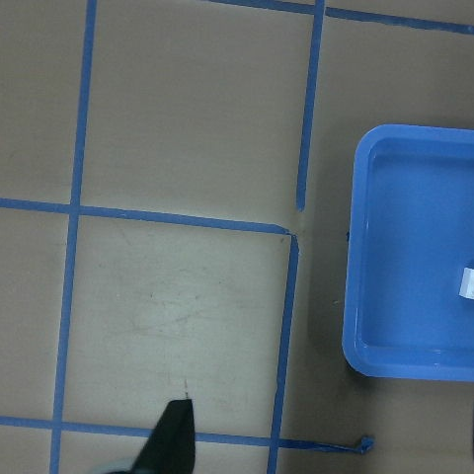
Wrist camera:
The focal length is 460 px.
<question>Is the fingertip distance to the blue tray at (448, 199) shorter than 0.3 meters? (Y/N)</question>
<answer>N</answer>
